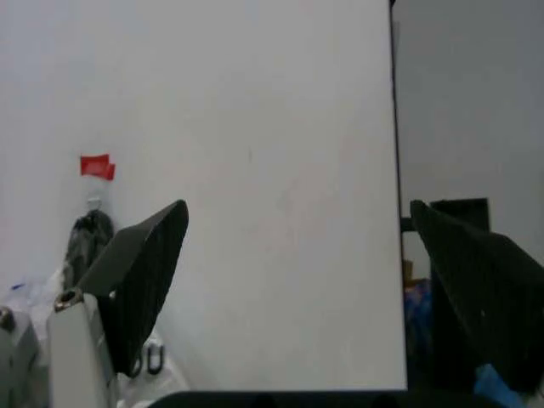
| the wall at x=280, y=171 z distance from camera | 45.5cm |
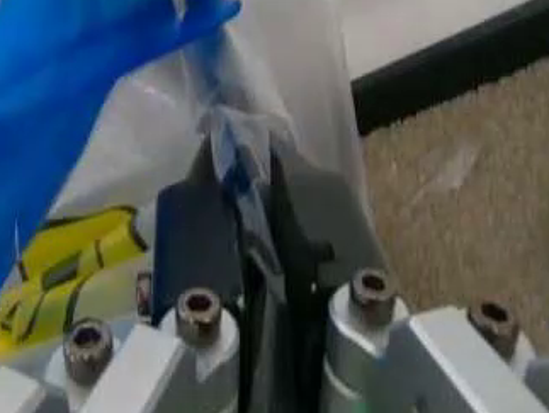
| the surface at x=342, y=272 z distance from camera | 9.6cm |
